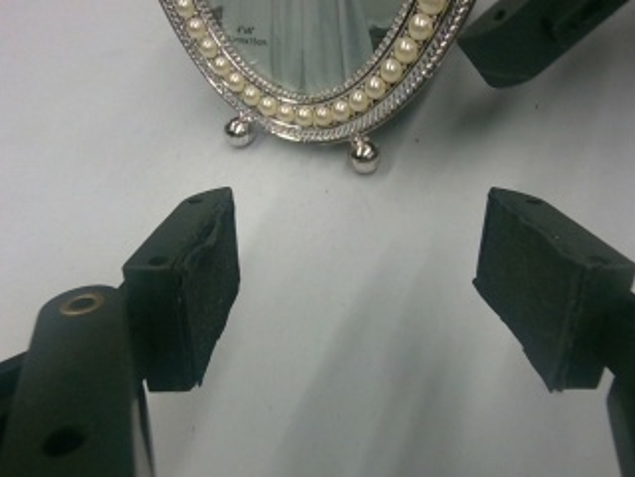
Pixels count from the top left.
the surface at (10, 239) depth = 186 mm.
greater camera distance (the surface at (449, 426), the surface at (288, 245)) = The surface at (288, 245).
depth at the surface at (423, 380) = 123 mm.
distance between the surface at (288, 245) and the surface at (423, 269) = 49 mm.
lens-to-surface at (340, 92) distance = 153 mm.
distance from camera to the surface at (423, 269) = 141 mm.
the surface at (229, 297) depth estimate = 95 mm.
